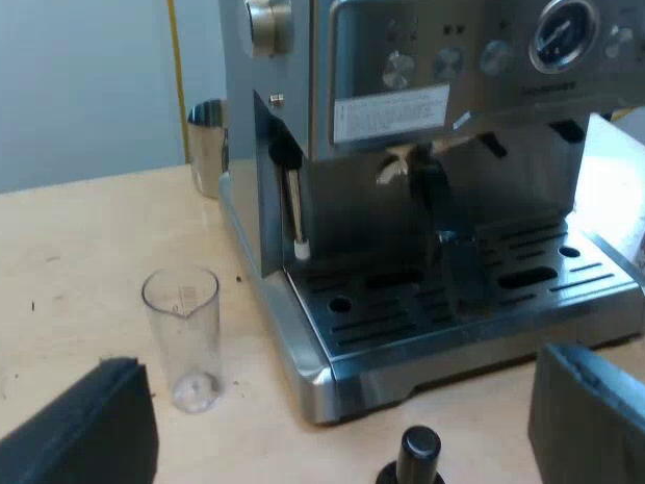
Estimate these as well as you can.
the wooden table located at 69,280 depth from viewpoint: 60 centimeters
the steam wand located at 294,213 depth from viewpoint: 49 centimeters
the slotted metal drip tray located at 428,314 depth from viewpoint: 49 centimeters
the black knob located at 414,458 depth from viewpoint: 38 centimeters
pixel 68,53 depth from viewpoint: 87 centimeters
the metal pitcher located at 207,146 depth from viewpoint: 68 centimeters
the espresso machine located at 433,197 distance from lens: 37 centimeters
depth diff pixel 621,186 - the pressure gauge located at 566,31: 40 centimeters
